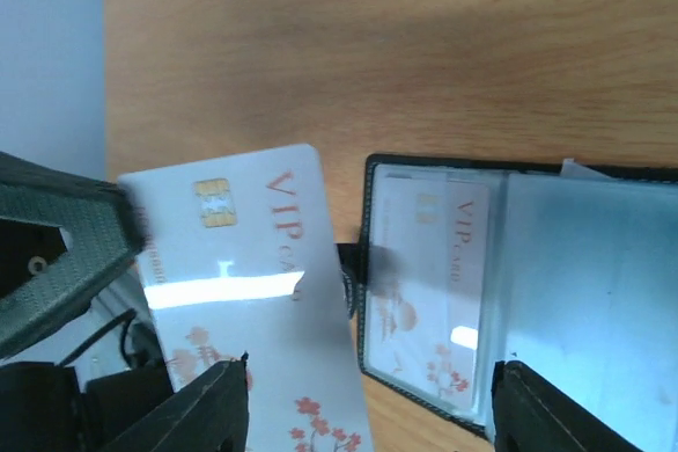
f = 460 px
how far away is the card at [240, 272] from the camera in this shot
Report lengths in m. Roughly is fine. Answer in a sentence. Relative to the camera, the card at [240, 272] sits at a depth of 0.11 m.
Please report the left/right offset of the card at [240, 272] from the gripper. Report lengths in m. Roughly is fine. Answer in a sentence. The sideways correction needed to align the end effector with the card at [240, 272] is 0.03 m left.
How much up or down, in end-effector terms, separates the jaws' aim from the card at [240, 272]? Report lengths in m. Roughly is fine. Answer in a sentence. The up/down offset of the card at [240, 272] from the tool axis, in the gripper's frame, is 0.01 m up.
